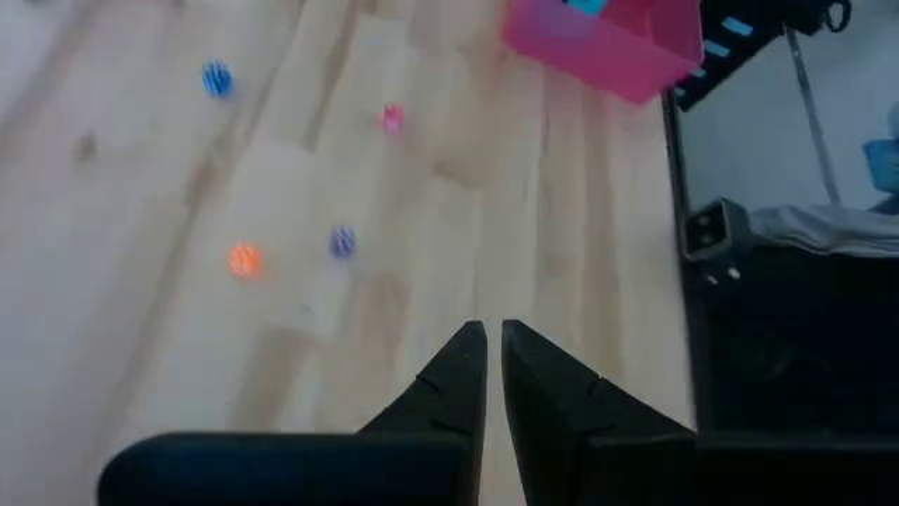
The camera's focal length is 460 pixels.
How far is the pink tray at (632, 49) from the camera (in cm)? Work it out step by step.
Actual size ≈ 17.2 cm
Opposite edges: (517, 51), (703, 51)
Size in pixels = 703 - 517 = 186 px
Depth = focal length × actual size / size in pixels = 460 × 17.2 / 186 = 42.5 cm
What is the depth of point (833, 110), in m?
2.25
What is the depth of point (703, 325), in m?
0.38
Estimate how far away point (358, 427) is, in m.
0.27
